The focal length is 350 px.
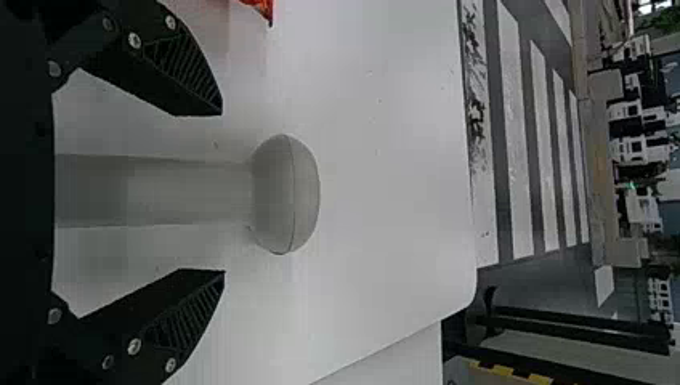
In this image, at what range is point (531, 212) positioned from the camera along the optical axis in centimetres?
320.2

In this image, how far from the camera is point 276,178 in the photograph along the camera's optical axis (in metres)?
0.182

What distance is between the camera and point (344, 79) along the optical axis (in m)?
0.320

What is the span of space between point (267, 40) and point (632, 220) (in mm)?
9007

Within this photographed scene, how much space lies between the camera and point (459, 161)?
1.564 ft

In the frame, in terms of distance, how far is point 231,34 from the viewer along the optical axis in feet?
0.791

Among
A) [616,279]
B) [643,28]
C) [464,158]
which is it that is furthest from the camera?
[643,28]

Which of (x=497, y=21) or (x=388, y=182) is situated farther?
(x=497, y=21)

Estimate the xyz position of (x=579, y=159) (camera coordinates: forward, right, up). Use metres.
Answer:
(5.084, 3.445, 0.462)

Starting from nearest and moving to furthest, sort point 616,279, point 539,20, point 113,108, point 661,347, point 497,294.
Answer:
1. point 113,108
2. point 661,347
3. point 497,294
4. point 539,20
5. point 616,279

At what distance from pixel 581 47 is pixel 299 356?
680.6 cm

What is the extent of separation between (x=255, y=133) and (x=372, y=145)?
13.1 centimetres

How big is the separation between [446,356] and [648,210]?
7600mm

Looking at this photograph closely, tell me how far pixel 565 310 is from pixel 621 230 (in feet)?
16.410

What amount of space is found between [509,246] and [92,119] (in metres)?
2.925

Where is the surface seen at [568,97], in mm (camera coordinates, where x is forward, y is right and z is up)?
(4877, 3147, 1328)

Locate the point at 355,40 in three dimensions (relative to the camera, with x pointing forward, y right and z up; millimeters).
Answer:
(336, 9, 145)

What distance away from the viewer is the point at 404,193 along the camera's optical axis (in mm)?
375

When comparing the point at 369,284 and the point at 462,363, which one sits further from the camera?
the point at 462,363

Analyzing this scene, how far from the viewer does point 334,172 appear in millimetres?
302

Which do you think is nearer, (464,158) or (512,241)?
(464,158)

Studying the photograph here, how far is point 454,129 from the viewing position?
1.555ft

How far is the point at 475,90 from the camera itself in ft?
8.119
